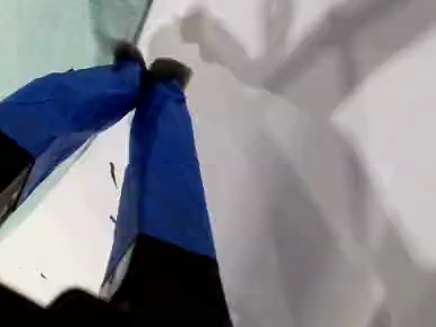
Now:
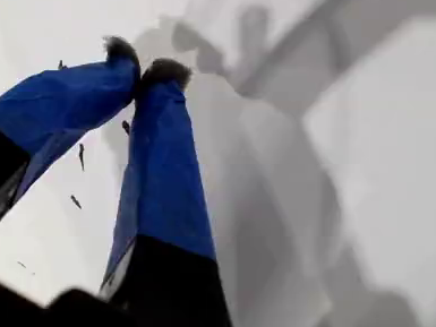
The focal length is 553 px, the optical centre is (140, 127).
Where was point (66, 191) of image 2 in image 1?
[106, 213]
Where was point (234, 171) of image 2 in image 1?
[262, 164]
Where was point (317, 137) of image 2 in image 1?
[338, 114]
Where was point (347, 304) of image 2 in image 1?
[401, 288]
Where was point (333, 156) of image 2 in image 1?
[358, 131]
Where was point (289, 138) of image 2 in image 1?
[310, 120]
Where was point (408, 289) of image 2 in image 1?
out of view
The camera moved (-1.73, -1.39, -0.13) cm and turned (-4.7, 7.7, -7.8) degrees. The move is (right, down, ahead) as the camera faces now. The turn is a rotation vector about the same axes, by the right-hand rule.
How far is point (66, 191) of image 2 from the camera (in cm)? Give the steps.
In image 1: (106, 213)
Lens distortion: small
With the camera's turn undone = (106, 213) rotated by (4.7, -7.7, 7.8) degrees = (23, 158)
Parallax in x = 23 - 66 = -43 px
Pixels from centre = 23 - 140 = -117 px
Depth = (focal length × move right - pixels from centre × move ahead) / parallax = (553 × (-1.73) - (-117) × (-0.13)) / (-43) = (-956.69 - 15.21) / (-43) = -971.9 / (-43) = 22.6 cm
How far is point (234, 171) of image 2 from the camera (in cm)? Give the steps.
In image 1: (262, 164)
Lens distortion: small
With the camera's turn undone = (262, 164) rotated by (4.7, -7.7, 7.8) degrees = (183, 129)
Parallax in x = 183 - 234 = -51 px
Pixels from centre = 183 - 140 = 43 px
Depth = (focal length × move right - pixels from centre × move ahead) / parallax = (553 × (-1.73) - 43 × (-0.13)) / (-51) = (-956.69 - (-5.59)) / (-51) = -951.1 / (-51) = 18.6 cm
